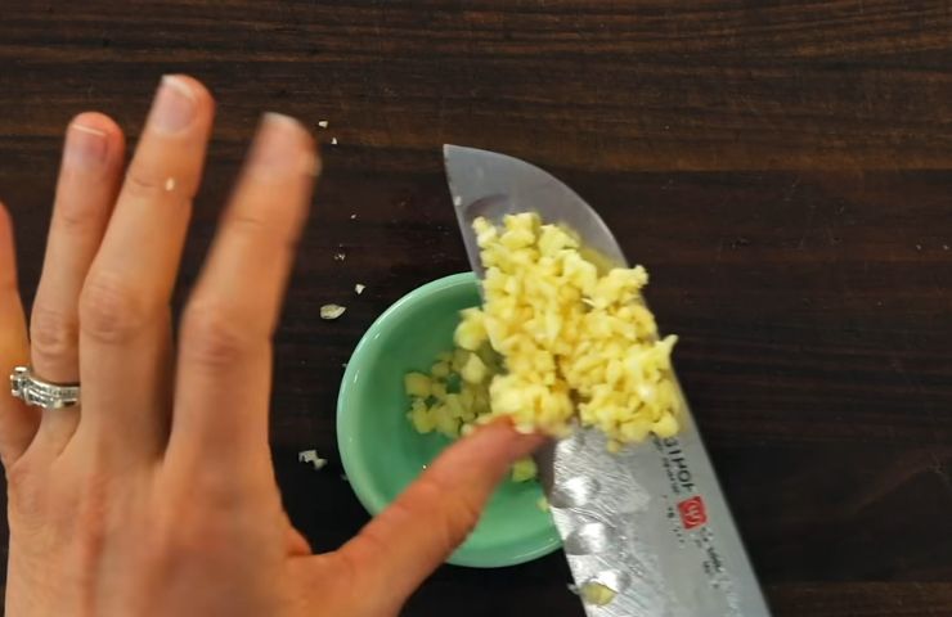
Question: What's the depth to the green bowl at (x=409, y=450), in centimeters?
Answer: approx. 52.3 cm

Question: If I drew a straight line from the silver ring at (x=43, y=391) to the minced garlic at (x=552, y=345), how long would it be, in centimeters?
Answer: approx. 15.4 cm

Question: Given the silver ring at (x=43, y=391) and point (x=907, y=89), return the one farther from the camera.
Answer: point (x=907, y=89)

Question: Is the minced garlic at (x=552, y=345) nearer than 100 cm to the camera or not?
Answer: yes

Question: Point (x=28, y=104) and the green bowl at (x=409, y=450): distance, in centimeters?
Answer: approx. 18.6 cm

